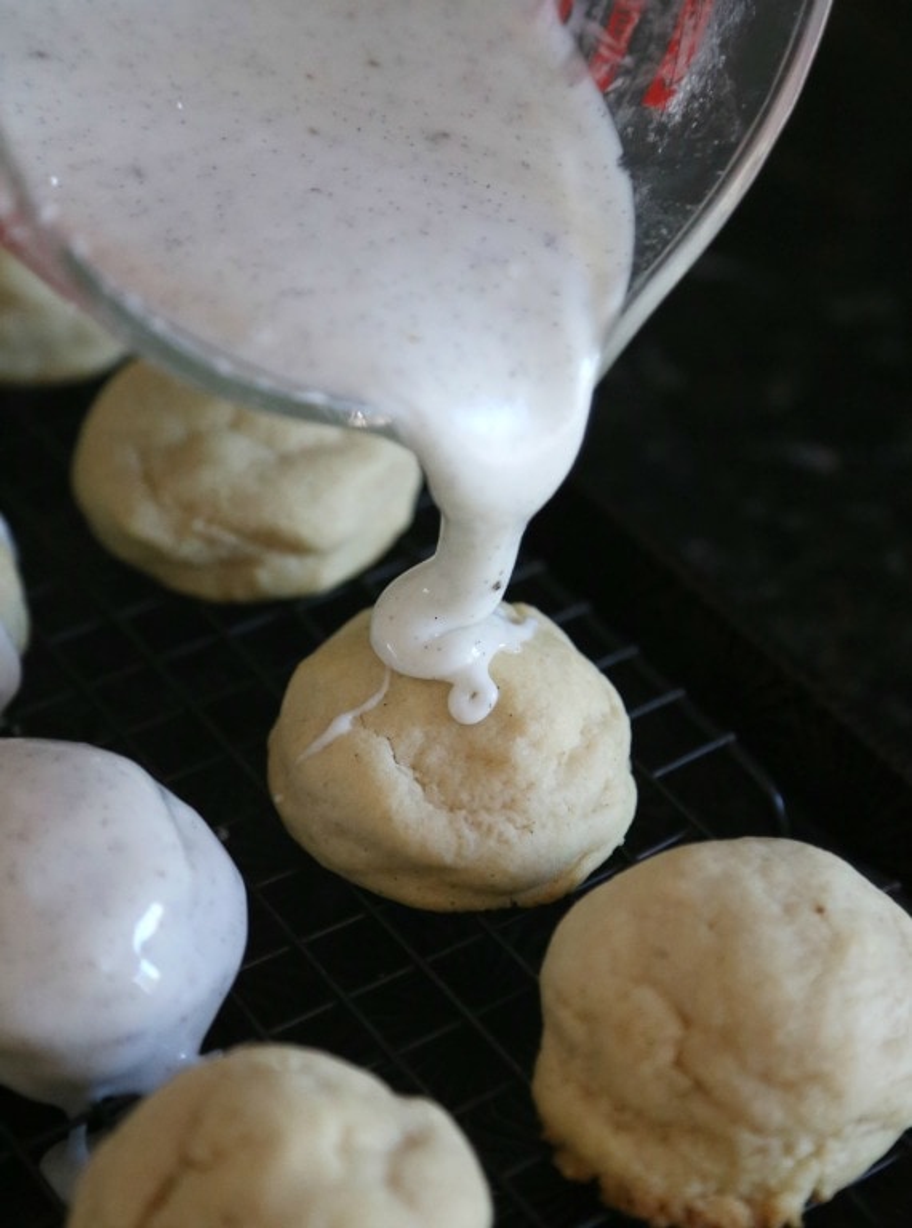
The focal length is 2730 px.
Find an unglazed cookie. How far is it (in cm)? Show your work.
Pixel: (455, 773)
Opposite edges: (269, 760), (634, 785)
Size in pixels = sqrt((634 - 269)**2 + (785 - 760)**2) = 366 px
Real size ~ 5.0 cm
Depth = focal length * real size / size in pixels = 2730 * 5.0 / 366 = 37.3 cm
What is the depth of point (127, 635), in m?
0.418
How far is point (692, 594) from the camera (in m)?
0.417
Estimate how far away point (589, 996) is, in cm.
34.3
